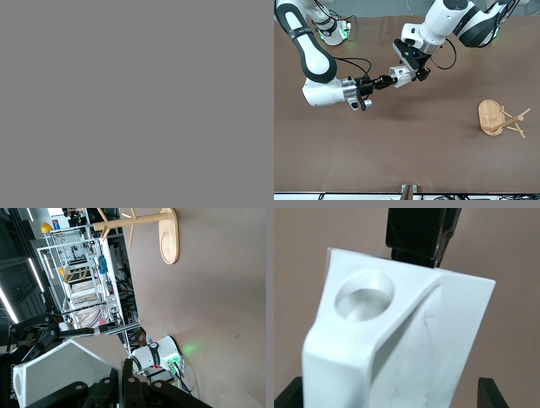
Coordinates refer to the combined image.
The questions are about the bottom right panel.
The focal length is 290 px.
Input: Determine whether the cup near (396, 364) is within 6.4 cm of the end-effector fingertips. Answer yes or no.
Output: Yes
